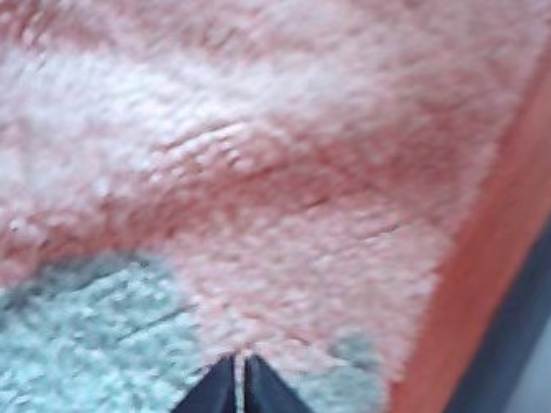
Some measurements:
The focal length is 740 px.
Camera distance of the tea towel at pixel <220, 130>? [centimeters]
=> I'd estimate 16.5 cm.
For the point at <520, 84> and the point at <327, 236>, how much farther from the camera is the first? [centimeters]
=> Roughly 3.2 cm.
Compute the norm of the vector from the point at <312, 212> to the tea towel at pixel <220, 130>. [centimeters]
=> I get 3.3 cm.
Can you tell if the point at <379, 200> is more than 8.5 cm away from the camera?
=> Yes.
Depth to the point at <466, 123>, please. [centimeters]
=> It's about 20.6 cm away.
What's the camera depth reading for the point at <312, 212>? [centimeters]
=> Somewhere near 18.3 cm.
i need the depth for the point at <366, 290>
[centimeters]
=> 18.6 cm, roughly.
